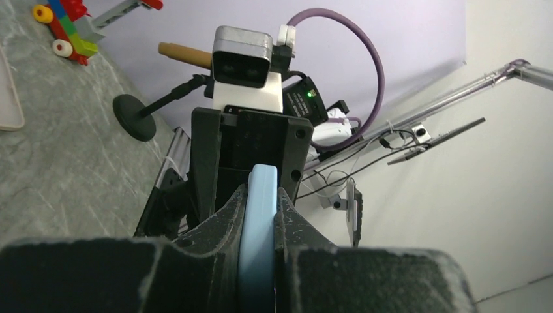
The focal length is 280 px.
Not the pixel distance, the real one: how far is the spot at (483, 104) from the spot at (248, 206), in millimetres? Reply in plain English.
Measured in 3D, the distance from the spot at (483, 104) to the spot at (248, 206) is 1247 mm.

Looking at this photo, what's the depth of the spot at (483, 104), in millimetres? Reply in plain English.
The spot at (483, 104) sits 1045 mm from the camera.

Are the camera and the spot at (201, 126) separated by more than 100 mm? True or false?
True.

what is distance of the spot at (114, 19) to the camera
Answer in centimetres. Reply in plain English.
In camera coordinates, the spot at (114, 19) has a depth of 49.0 cm.

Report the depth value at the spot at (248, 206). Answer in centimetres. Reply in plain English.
From the lens, the spot at (248, 206) is about 10.6 cm away.

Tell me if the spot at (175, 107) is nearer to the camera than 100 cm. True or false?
True.

